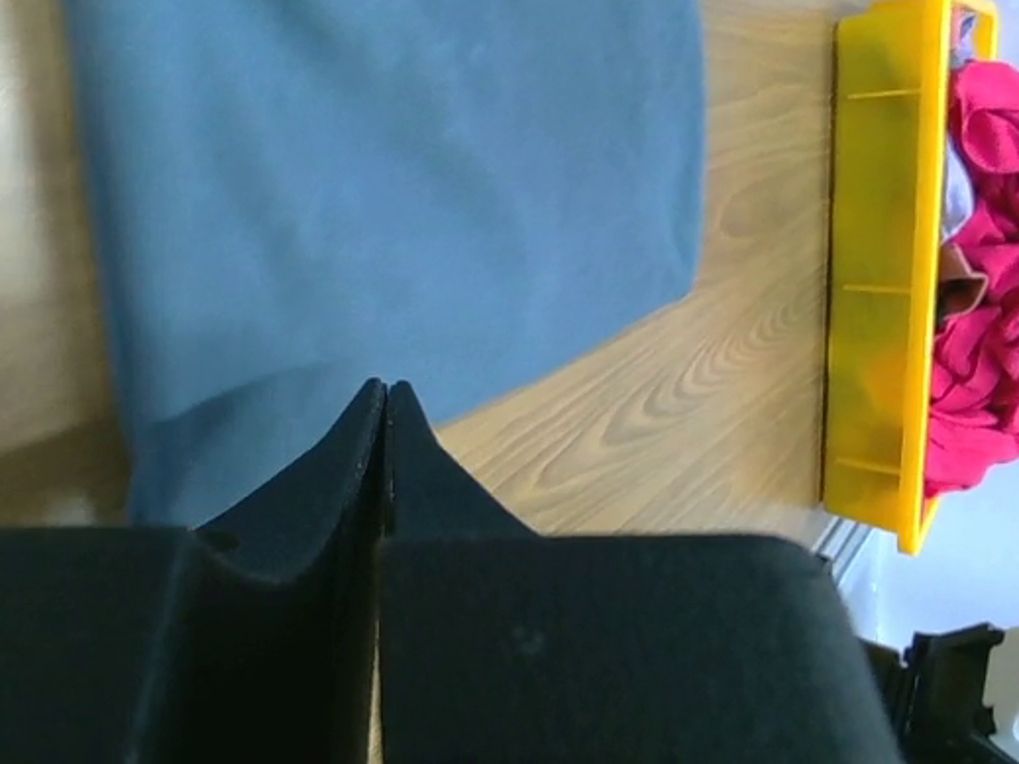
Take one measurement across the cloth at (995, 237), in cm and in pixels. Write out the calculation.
Real size ≈ 29.8 cm
Edge pixels: (980, 479), (1007, 67)
Apparent size = √((1007 − 980)² + (479 − 67)²) = 413 px
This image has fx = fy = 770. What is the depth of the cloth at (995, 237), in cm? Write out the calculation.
Depth = focal length × real size / apparent size = 770 × 29.8 / 413 = 55.6 cm
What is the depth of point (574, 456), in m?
0.28
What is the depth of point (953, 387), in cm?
55.4
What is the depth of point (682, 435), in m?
0.36
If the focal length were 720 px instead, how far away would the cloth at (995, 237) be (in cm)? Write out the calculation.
Depth = focal length × real size / apparent size = 720 × 29.8 / 413 = 52.0 cm
